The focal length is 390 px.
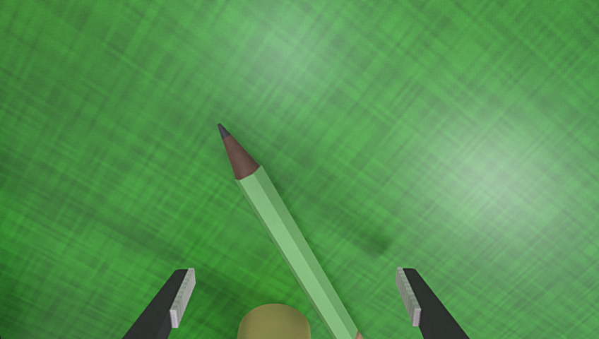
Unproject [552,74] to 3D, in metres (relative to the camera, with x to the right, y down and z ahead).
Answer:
(0.084, -0.031, 0.128)

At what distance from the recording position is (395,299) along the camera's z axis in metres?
0.160

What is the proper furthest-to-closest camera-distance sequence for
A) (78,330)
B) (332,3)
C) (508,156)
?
(78,330)
(508,156)
(332,3)

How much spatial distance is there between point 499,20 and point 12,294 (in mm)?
202

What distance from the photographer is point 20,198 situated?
0.451ft

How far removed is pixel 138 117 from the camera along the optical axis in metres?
0.128

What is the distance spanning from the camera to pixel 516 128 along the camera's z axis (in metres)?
0.134

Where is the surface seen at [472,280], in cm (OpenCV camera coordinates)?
(7.0, 4.5, 15.7)

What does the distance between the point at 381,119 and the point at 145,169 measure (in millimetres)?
84

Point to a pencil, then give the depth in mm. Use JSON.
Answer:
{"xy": [288, 239], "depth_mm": 136}

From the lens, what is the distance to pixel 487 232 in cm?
14.9

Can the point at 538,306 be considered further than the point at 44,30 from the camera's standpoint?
Yes

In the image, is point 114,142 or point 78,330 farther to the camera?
point 78,330

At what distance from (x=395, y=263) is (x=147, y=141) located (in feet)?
0.338

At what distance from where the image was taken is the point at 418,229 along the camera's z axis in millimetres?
148

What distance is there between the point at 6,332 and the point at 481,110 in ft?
0.666

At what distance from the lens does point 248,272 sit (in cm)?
15.2

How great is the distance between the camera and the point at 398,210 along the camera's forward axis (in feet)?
0.474
